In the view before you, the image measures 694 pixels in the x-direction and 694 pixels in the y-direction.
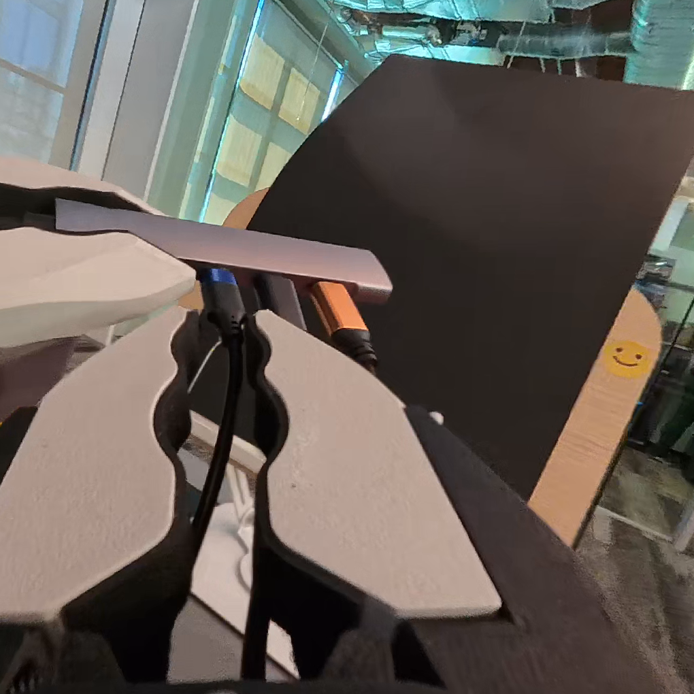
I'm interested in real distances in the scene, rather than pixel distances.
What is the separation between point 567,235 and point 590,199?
36 millimetres

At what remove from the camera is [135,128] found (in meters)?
3.249

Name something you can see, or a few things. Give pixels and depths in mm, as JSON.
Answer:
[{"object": "wood-grain panel", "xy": [593, 426], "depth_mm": 381}, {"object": "grey hub", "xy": [233, 251], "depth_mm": 155}]

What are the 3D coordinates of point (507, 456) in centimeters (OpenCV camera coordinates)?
(9.4, 7.0, 38.3)

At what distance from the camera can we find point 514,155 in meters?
0.490

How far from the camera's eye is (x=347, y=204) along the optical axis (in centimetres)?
48.5

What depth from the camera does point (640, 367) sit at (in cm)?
38.8

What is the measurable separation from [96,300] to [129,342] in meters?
0.020

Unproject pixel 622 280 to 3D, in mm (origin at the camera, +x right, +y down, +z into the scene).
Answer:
(171, -44, 411)

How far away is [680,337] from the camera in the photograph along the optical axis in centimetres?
518.5

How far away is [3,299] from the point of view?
0.102m

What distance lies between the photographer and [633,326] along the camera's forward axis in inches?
15.63

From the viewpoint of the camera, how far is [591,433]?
380mm
